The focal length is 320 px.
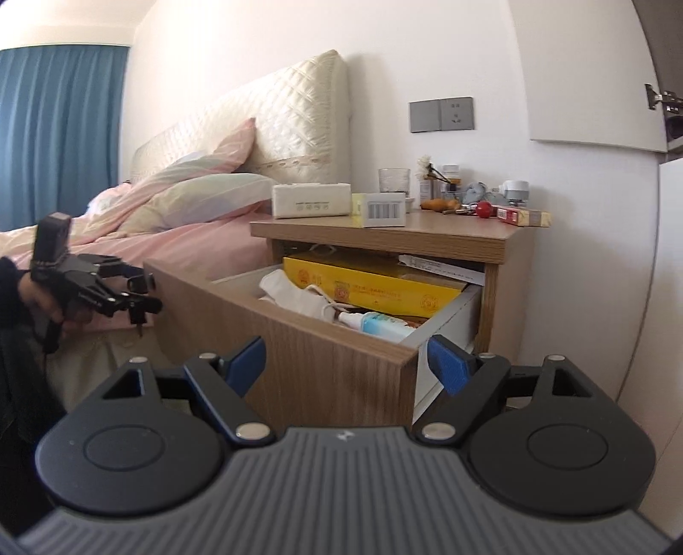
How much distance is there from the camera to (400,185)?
2.321 ft

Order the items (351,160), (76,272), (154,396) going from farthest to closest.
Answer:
(351,160), (76,272), (154,396)

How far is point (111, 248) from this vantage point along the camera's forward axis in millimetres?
438

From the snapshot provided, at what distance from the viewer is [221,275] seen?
1.827 ft

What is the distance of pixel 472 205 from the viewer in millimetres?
572

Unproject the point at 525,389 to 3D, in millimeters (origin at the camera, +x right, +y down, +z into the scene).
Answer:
(54, 38, 80)

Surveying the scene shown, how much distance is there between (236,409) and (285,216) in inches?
19.19

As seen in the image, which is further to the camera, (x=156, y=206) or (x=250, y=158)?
(x=250, y=158)

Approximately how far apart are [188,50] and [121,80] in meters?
1.71

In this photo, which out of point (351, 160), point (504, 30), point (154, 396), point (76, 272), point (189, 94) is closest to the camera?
point (154, 396)

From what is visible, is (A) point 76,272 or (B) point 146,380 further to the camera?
(A) point 76,272

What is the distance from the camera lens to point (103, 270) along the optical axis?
13.03 inches

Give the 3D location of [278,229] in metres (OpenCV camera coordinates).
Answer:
(-0.101, -0.052, 0.467)

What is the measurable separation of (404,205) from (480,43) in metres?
0.60

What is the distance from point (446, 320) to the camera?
0.910 ft

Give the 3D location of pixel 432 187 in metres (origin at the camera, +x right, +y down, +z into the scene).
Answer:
(0.204, -0.184, 0.725)

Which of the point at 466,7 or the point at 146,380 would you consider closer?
the point at 146,380

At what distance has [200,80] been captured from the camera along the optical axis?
4.343 ft

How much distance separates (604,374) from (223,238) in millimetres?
954

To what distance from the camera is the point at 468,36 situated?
0.61 m

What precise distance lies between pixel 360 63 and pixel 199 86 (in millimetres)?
1019

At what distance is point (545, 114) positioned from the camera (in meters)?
0.55

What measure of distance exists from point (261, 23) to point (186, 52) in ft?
2.47
